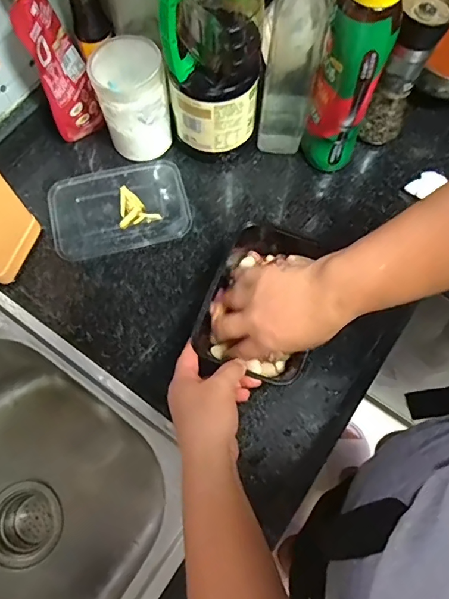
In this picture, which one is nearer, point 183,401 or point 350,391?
point 183,401

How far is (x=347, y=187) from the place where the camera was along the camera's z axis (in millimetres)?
594

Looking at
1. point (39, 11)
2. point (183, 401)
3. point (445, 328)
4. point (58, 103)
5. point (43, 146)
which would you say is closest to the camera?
point (183, 401)

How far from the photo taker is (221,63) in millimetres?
466

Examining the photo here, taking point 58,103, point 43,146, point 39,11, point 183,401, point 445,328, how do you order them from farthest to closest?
point 445,328 > point 43,146 > point 58,103 > point 39,11 > point 183,401

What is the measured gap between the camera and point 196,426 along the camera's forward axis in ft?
1.176

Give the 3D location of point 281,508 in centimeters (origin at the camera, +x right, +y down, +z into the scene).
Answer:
(5.7, 20.8, 45.1)

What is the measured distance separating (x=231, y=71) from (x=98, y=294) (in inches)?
11.29

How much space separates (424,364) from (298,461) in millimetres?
770

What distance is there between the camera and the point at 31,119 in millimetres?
586

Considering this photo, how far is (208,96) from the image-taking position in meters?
0.498

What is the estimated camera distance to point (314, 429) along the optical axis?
48.4 cm

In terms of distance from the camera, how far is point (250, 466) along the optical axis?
46.5cm

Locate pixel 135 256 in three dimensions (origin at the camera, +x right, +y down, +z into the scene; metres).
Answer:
(-0.109, -0.053, 0.555)

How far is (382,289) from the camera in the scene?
0.347m

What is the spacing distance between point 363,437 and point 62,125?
40.96 inches

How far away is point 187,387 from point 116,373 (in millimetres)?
134

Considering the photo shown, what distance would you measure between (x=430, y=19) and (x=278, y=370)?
0.390 meters

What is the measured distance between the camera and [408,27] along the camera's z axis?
464 millimetres

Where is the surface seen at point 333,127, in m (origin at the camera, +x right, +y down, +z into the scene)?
(0.130, -0.205, 0.539)

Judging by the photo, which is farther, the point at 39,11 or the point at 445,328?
the point at 445,328

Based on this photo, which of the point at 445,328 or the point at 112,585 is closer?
the point at 112,585

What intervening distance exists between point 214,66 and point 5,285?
1.127 feet
